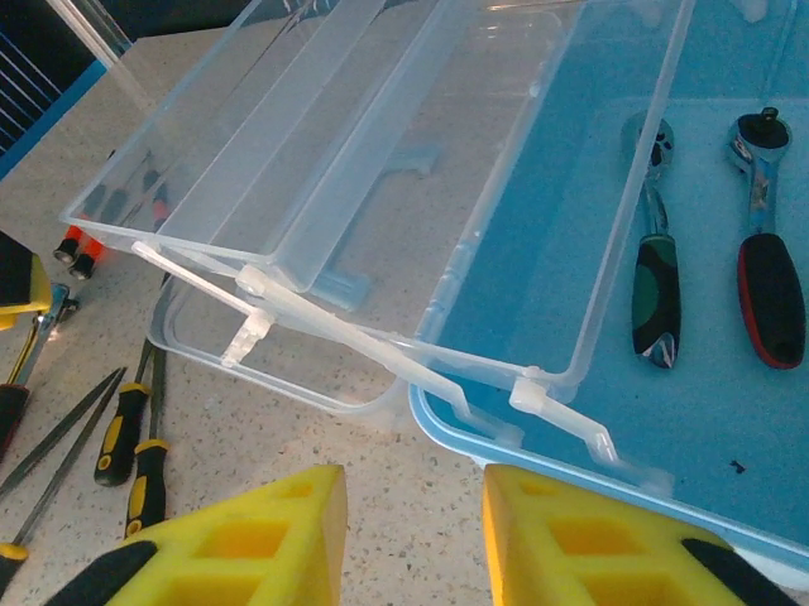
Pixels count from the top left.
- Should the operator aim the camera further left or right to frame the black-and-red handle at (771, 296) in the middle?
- right
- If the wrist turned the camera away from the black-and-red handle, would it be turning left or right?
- left
